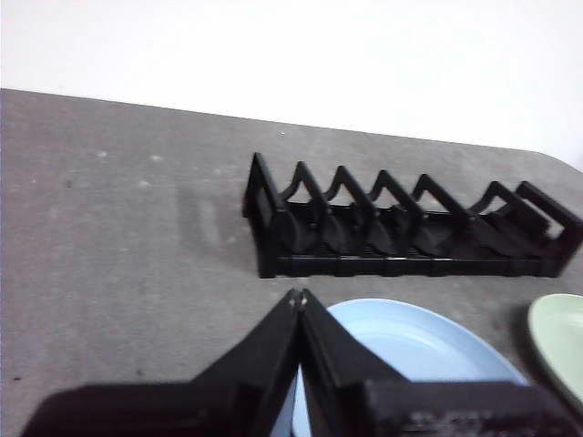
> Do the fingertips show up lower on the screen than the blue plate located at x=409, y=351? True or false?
False.
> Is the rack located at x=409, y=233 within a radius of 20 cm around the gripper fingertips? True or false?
False.
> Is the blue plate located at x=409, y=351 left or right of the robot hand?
Right.
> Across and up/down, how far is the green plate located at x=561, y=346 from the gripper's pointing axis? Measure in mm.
Right 262 mm, down 192 mm.
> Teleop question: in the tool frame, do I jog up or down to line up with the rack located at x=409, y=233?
Down.
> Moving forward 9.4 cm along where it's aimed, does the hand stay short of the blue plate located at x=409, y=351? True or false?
True.
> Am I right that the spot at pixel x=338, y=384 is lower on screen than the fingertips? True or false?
True.
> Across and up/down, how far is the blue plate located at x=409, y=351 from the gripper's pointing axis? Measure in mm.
Right 95 mm, down 160 mm.
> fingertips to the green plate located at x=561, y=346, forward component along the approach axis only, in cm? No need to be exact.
23 cm.
